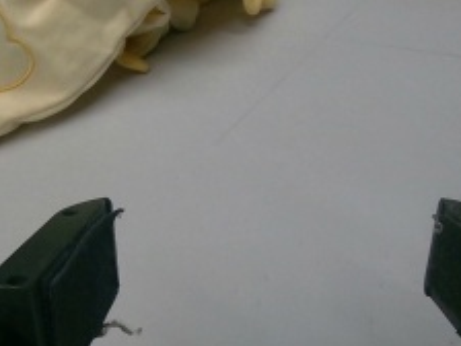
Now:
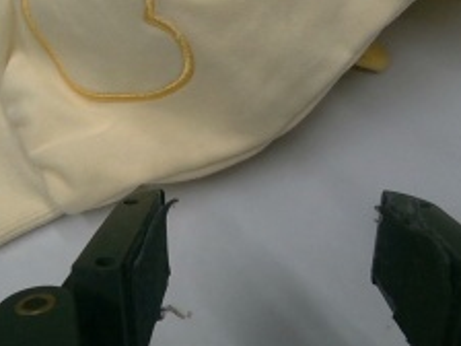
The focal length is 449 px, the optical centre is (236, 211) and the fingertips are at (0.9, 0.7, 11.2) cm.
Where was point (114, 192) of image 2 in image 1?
out of view
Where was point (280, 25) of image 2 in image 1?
[71, 37]
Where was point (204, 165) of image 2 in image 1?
[46, 108]
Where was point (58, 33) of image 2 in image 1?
out of view
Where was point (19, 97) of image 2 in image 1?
out of view
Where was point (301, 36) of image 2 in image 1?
[83, 42]
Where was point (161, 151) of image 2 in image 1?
[22, 105]
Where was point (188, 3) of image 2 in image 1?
[25, 28]
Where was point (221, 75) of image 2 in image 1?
[45, 60]
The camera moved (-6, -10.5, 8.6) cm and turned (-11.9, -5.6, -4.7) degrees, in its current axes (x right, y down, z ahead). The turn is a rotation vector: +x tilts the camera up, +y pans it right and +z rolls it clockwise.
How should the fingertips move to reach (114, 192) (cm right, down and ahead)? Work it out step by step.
Match in image 1: out of view, so can't triangulate
Depth: about 17.4 cm
Right of the camera = (x - centre x) * depth / focal length = (114 - 236) * 17.4 / 449 = -4.7 cm
Down from the camera = (y - centre y) * depth / focal length = (192 - 211) * 17.4 / 449 = -0.7 cm
Offset = (right, down, depth) - fingertips = (-4.7, -0.7, 17.4) - (0.9, 0.7, 11.2) = (-5.6, -1.4, 6.2) cm
Between the fingers? no
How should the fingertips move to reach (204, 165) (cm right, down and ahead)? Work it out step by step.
Match in image 1: (46, 108)
Lens distortion: small
Without the rotation = (46, 108) rotated by (11.9, 5.6, 4.7) degrees = (97, -5)
Shift in y = -5 - 165 = -170 px
Pixels from centre = -5 - 211 = -216 px
Depth = (focal length * move down - pixels from centre * move ahead) / shift = (449 * (-10.5) - (-216) * 8.6) / (-170) = (-4714.5 - (-1857.6)) / (-170) = -2856.9 / (-170) = 16.8 cm
Right of the camera = (x - centre x) * depth / focal length = (204 - 236) * 16.8 / 449 = -1.2 cm
Down from the camera = (y - centre y) * depth / focal length = (165 - 211) * 16.8 / 449 = -1.7 cm
Offset = (right, down, depth) - fingertips = (-1.2, -1.7, 16.8) - (0.9, 0.7, 11.2) = (-2.1, -2.4, 5.6) cm
Between the fingers? no
